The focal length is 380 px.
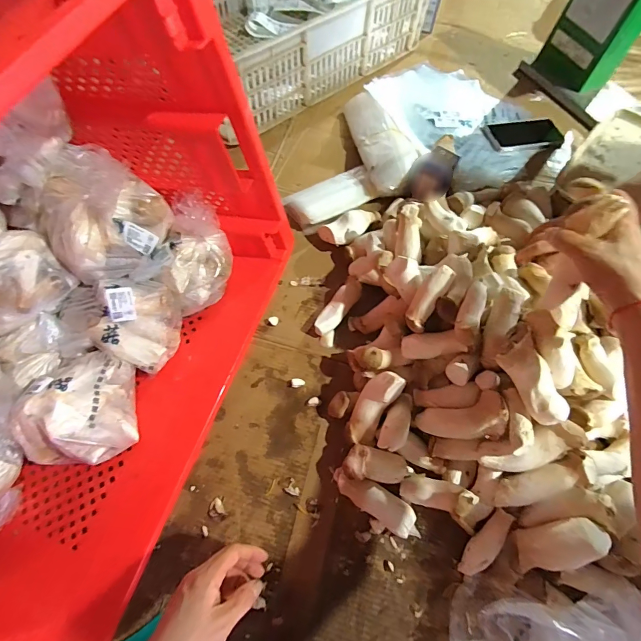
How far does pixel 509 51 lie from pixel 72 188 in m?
1.05

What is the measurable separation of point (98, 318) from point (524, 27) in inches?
48.21

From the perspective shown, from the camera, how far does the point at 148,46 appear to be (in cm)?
38.8

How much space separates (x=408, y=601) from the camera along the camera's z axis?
1.528ft

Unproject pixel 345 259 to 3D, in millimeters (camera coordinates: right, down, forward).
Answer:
(43, -107, 665)

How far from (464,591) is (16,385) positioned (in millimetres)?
599

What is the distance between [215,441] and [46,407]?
8.17 inches

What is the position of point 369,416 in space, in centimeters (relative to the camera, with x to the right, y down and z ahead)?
(6.6, 12.9, 51.0)

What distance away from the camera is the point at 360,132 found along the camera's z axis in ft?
2.52

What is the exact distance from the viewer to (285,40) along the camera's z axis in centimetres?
68.5

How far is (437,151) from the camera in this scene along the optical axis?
0.66 meters

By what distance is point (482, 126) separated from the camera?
0.80m

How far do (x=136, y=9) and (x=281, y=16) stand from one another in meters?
0.72

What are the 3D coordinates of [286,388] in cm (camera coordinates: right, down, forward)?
(-5.2, 10.3, 57.8)

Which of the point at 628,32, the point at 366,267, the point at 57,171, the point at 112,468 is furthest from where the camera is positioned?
the point at 628,32

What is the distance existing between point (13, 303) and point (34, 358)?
80 millimetres

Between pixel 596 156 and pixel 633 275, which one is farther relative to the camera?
pixel 596 156

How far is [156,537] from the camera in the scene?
47.8 cm

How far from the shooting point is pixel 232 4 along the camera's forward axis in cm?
92.4

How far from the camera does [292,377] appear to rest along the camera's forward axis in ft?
1.93

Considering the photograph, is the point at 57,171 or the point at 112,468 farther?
the point at 112,468

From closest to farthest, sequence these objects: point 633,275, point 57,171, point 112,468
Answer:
point 633,275, point 57,171, point 112,468

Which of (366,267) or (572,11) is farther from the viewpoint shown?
(572,11)
